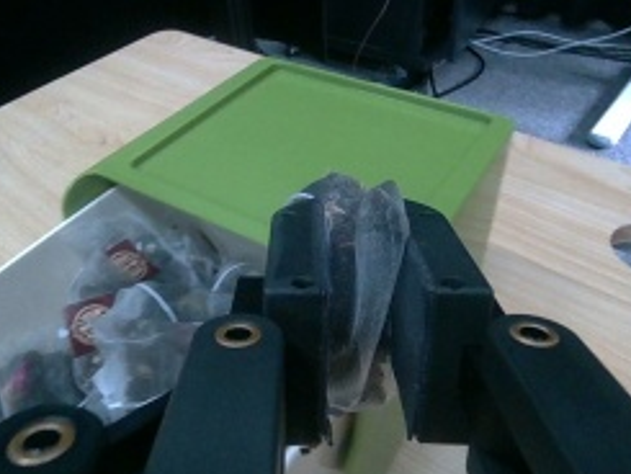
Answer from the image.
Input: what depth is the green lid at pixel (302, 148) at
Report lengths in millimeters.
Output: 240 millimetres
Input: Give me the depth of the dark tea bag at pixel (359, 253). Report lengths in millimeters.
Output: 97 millimetres
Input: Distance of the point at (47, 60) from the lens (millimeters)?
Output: 1115 millimetres
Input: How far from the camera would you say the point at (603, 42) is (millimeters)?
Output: 1856 millimetres
